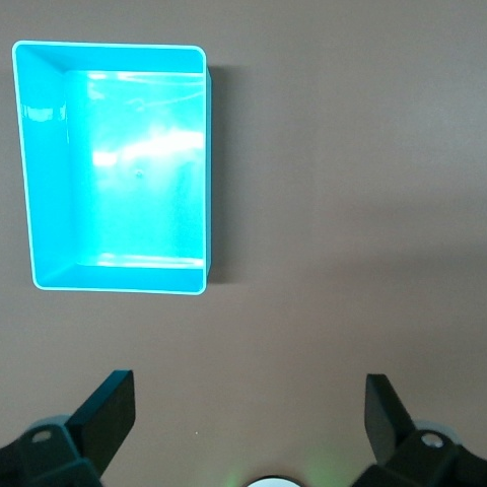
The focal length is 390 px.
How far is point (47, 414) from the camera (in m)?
0.690
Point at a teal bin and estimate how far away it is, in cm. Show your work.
Pixel: (30, 203)
Edges: (110, 290), (112, 43)
Size in pixels = √((112 - 110)² + (290 - 43)²) = 247 px
Physical size ≈ 32.4 cm
Distance from the camera = focal length · physical size / size in pixels = 390 · 32.4 / 247 = 51.2 cm
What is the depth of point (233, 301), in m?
0.650
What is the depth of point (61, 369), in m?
0.673
